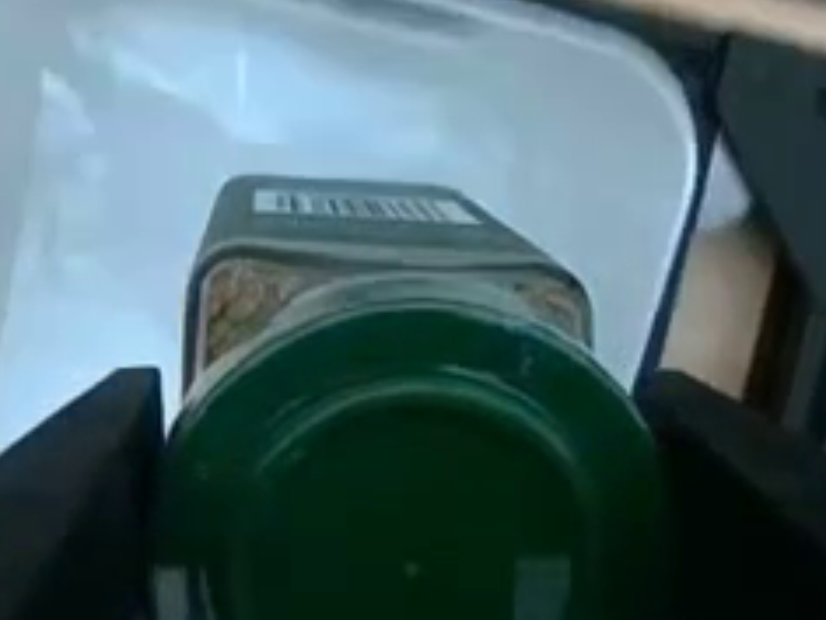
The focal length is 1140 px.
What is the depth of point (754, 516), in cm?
8.3
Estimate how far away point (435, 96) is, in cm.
26.0
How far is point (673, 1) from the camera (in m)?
0.275
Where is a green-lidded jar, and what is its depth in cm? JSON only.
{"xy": [411, 586], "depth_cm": 9.2}
